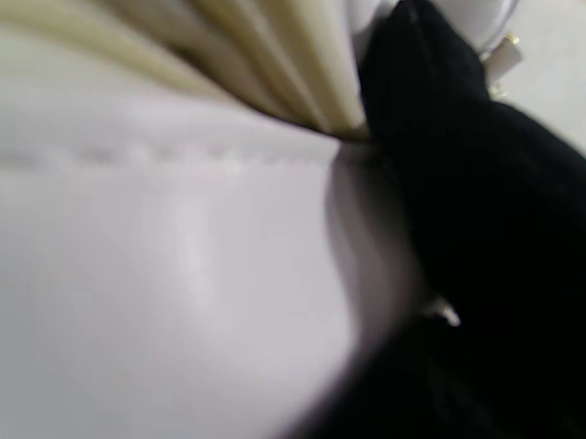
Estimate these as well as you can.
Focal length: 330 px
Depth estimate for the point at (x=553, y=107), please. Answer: Estimated at 583 mm.
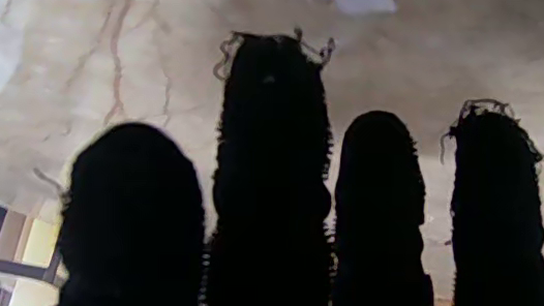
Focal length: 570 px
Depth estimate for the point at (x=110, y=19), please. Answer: Estimated at 174 mm.
